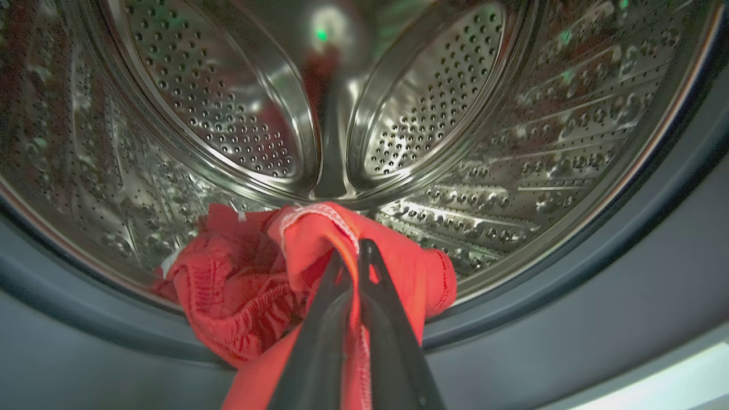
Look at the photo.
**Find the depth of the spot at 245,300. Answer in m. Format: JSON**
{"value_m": 0.168}

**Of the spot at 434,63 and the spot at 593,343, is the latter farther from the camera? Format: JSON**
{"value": false}

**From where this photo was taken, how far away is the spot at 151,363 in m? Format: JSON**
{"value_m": 0.134}

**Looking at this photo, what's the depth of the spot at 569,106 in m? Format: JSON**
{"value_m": 0.289}

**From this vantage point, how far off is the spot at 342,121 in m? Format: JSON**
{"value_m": 0.361}

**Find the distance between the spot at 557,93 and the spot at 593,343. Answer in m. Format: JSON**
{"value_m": 0.269}

